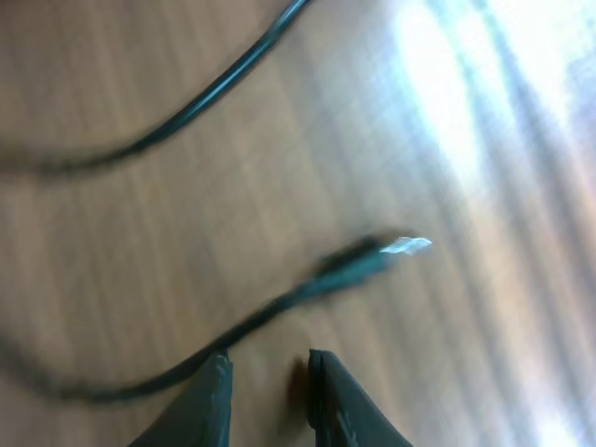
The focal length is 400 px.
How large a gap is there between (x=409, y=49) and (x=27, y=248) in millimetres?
114

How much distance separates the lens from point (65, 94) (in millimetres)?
104

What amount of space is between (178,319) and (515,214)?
3.55 inches

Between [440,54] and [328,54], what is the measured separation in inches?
1.18

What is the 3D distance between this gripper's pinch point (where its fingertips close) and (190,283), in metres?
0.030

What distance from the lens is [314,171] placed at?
0.345 feet

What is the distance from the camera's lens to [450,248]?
0.104 meters

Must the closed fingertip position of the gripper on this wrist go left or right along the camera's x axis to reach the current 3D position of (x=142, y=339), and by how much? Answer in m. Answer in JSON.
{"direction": "left", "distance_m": 0.033}

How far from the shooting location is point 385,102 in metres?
0.108

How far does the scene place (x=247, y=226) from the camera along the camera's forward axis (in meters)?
0.103

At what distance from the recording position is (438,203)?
10.6 cm

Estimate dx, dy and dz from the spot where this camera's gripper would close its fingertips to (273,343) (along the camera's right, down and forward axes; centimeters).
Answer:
(-0.1, -0.5, 0.5)

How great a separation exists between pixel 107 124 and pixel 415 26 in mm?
87

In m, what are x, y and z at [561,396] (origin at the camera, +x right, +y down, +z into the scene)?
(0.064, 0.042, 0.102)

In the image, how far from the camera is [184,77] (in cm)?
10.6

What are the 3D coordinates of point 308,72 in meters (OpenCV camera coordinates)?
(0.003, -0.040, 0.108)

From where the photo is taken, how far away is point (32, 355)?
9.7 centimetres

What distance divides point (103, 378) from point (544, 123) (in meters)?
0.131

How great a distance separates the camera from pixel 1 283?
0.099m

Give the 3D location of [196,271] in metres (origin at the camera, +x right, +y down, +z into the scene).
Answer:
(-0.026, 0.012, 0.101)

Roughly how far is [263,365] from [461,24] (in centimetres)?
10.4
